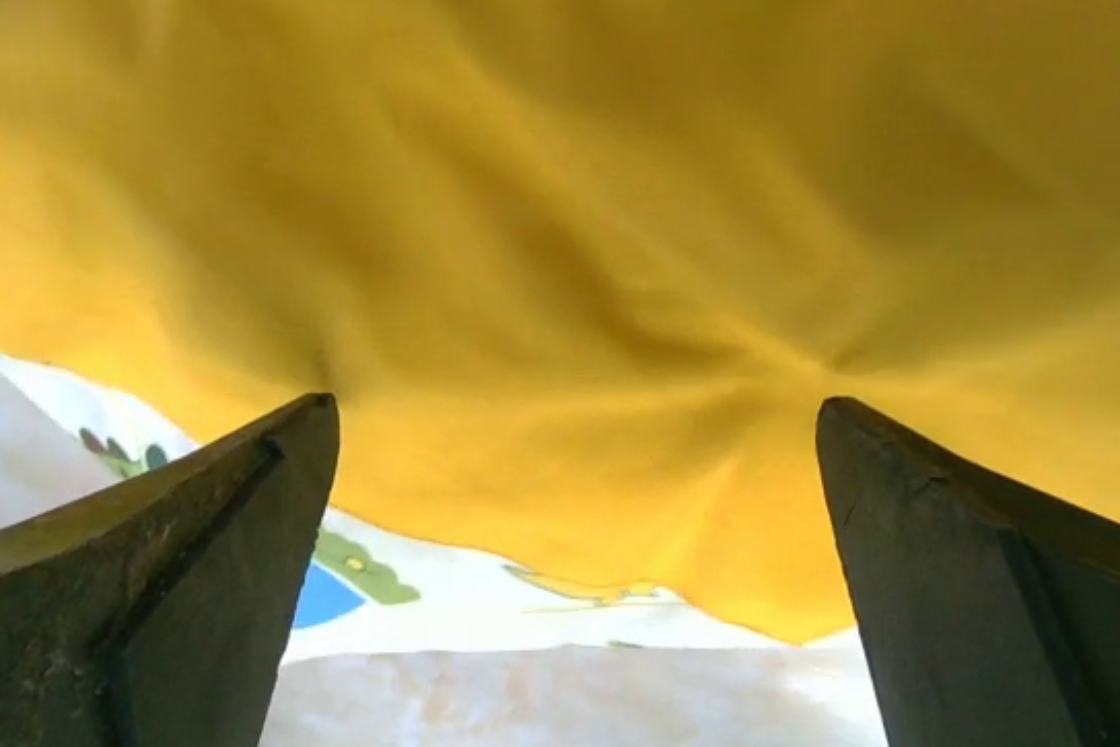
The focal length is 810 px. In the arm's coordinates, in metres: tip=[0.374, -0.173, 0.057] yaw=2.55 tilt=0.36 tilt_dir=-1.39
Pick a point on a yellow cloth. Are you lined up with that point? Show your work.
Yellow cloth: pixel (581, 165)
Going straight down, the gripper lands at: (589, 389)
Error right in the image ≈ -0.004 m
Error up in the image ≈ 0.042 m
Image right, in the arm's axes = (cos(yaw), sin(yaw)) = (cos(2.55), sin(2.55)) = (-0.830, 0.558)
Image up, in the arm's axes = (-sin(yaw), cos(yaw)) = (-0.558, -0.830)
Move = error right × image right + error up × image up = -0.004 × (-0.830, 0.558) + 0.042 × (-0.558, -0.830) = (-0.020, -0.037) m
Target = tip + move = (0.374, -0.173) + (-0.020, -0.037) = (0.354, -0.210) m
Distance to move = √((-0.020)² + (-0.037)²) = 0.042 m
Lined up (within 0.02 m)? 0.042 ≥ 0.02, so no
